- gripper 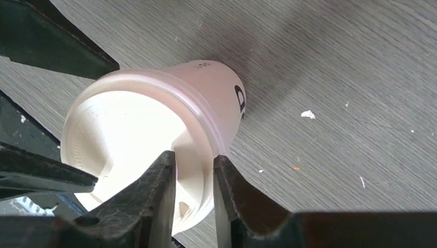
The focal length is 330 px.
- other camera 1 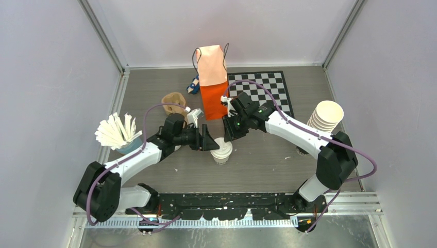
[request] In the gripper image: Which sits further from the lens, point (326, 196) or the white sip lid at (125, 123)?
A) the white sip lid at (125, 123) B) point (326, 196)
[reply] B)
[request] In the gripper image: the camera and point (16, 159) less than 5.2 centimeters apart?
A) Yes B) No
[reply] B)
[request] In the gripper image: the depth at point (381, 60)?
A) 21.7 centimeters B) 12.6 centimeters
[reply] A)
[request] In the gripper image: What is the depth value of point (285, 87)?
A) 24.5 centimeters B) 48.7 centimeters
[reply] A)
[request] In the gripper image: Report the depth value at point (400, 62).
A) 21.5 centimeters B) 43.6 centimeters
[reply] A)
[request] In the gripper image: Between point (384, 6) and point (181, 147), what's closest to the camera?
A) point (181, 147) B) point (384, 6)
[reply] A)
